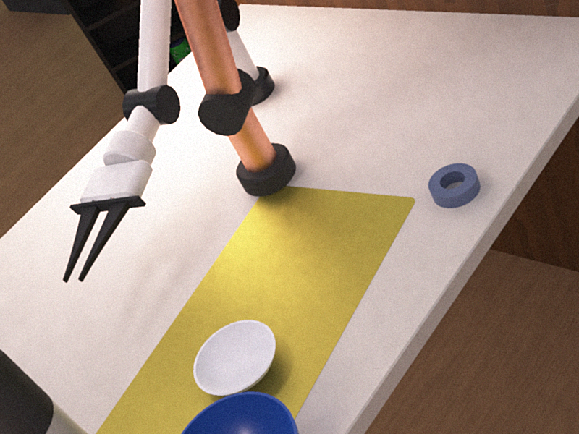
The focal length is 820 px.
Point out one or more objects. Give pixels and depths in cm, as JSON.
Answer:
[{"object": "bowl", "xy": [234, 358], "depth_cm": 99.4}]

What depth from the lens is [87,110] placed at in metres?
3.074

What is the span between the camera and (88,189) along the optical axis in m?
1.119

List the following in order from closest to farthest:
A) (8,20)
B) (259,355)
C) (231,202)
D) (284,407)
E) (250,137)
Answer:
(284,407) < (259,355) < (250,137) < (231,202) < (8,20)

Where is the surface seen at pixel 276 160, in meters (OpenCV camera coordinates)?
(-0.019, -0.082, 1.196)

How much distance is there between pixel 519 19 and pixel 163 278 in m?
0.667

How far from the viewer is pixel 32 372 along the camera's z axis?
113.4 cm

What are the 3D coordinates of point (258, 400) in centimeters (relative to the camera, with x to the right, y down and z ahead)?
(-3.3, 19.4, 87.3)

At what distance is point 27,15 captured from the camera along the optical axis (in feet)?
13.408

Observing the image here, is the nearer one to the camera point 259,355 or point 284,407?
point 284,407

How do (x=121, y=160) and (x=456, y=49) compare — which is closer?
(x=121, y=160)

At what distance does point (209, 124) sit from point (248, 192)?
129 millimetres

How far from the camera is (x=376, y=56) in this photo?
1353 mm

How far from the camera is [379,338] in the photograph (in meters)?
0.933

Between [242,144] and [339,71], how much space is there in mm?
291

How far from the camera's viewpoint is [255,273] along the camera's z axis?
1094 mm

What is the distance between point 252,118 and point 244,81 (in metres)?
0.053

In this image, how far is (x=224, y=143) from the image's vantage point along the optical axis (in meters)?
1.350
